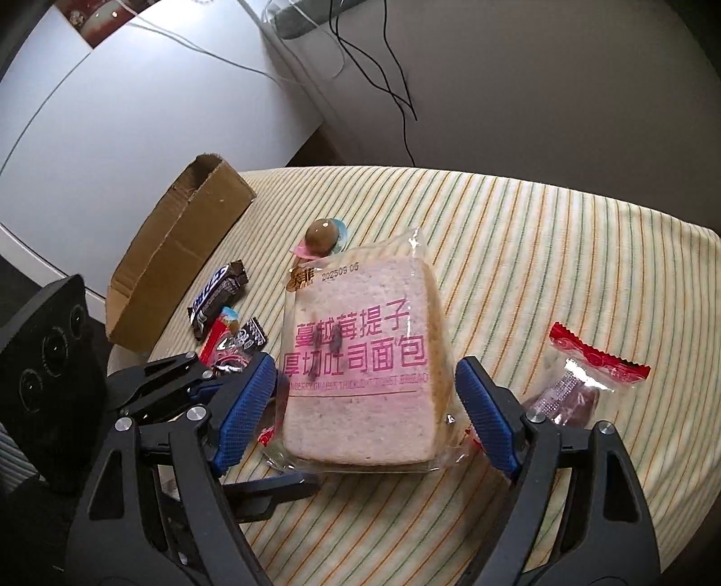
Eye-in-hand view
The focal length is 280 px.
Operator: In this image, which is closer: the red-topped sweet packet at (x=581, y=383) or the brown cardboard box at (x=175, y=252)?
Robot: red-topped sweet packet
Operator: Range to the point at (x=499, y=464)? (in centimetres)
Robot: 6.4
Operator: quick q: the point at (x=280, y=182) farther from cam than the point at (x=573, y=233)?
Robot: Yes
